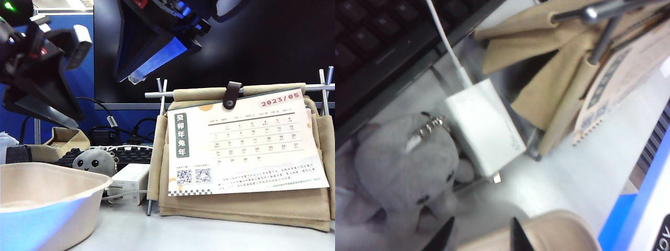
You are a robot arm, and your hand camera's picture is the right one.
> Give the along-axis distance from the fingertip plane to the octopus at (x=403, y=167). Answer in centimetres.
3.7 cm
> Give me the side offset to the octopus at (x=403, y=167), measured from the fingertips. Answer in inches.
Left: 1.8 in
